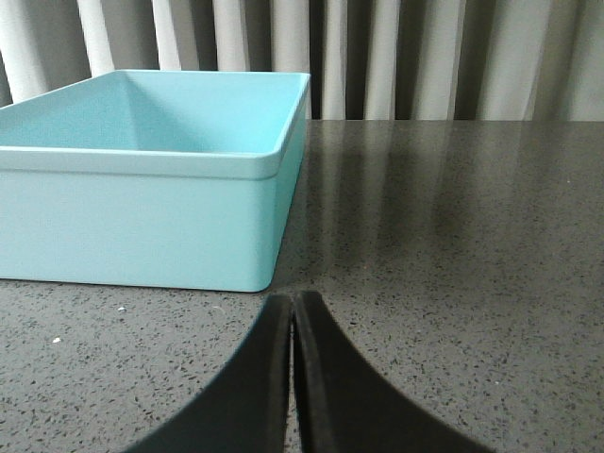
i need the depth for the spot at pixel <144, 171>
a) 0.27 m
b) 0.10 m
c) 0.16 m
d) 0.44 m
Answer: a
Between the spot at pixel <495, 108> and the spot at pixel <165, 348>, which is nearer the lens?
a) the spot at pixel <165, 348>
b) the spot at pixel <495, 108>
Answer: a
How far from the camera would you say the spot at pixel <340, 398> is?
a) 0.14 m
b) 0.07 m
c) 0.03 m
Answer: b
